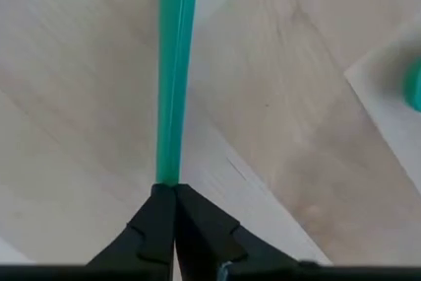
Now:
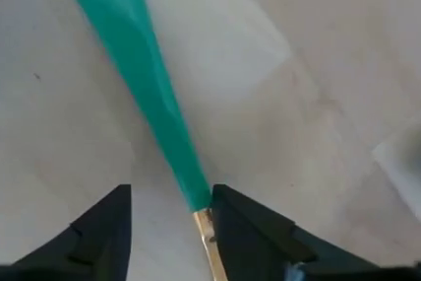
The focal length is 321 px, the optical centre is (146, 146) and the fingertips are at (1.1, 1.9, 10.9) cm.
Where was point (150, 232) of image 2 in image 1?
[116, 152]
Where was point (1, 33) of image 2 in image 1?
out of view
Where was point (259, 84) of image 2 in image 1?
out of view
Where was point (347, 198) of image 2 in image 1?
[318, 120]
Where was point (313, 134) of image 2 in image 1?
[286, 52]
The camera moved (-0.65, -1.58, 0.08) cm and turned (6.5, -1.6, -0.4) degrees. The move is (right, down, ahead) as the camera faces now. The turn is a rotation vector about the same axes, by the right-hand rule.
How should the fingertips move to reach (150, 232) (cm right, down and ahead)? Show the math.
Same point in image 1: (116, 152)
Lens distortion: small
With the camera's turn undone = (116, 152) rotated by (-6.5, 1.6, 0.4) degrees = (125, 188)
Disparity in y = 188 - 232 = -44 px
Pixels from centre = 188 - 146 = 42 px
Depth = (focal length * move down - pixels from centre * move ahead) / disparity = (321 * (-1.58) - 42 * 0.08) / (-44) = (-507.18 - 3.36) / (-44) = -510.54 / (-44) = 11.6 cm
Right of the camera = (x - centre x) * depth / focal length = (150 - 146) * 11.6 / 321 = 0.1 cm
Down from the camera = (y - centre y) * depth / focal length = (232 - 146) * 11.6 / 321 = 3.1 cm
Offset = (right, down, depth) - fingertips = (0.1, 3.1, 11.6) - (1.1, 1.9, 10.9) = (-1.0, 1.2, 0.7) cm
If I closed now, would that point be between the fingertips? maybe
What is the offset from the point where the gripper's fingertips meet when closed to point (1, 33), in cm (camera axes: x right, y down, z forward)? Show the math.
Same point in image 1: out of view, so can't triangulate
Depth ~ 10.2 cm
Right of the camera = (x - centre x) * depth / focal length = (1 - 146) * 10.2 / 321 = -4.6 cm
Down from the camera = (y - centre y) * depth / focal length = (33 - 146) * 10.2 / 321 = -3.6 cm
Offset = (right, down, depth) - fingertips = (-4.6, -3.6, 10.2) - (1.1, 1.9, 10.9) = (-5.7, -5.5, -0.7) cm
If I closed now, would that point be between the fingertips? no
